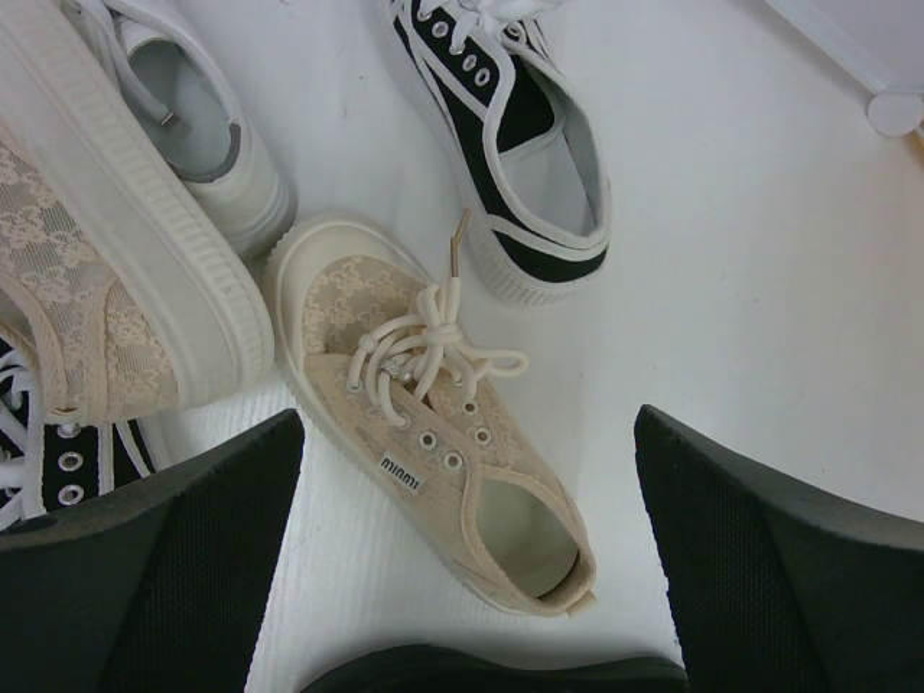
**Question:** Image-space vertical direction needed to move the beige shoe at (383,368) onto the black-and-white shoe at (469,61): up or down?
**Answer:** Up

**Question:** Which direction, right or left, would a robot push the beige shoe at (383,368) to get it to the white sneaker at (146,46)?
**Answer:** Left

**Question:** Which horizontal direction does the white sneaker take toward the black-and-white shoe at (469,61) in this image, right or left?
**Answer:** Right

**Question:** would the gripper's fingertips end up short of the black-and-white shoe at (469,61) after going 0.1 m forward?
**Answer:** Yes

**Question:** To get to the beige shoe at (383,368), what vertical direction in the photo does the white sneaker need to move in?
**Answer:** Down

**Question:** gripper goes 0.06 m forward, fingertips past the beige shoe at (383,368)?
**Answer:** No

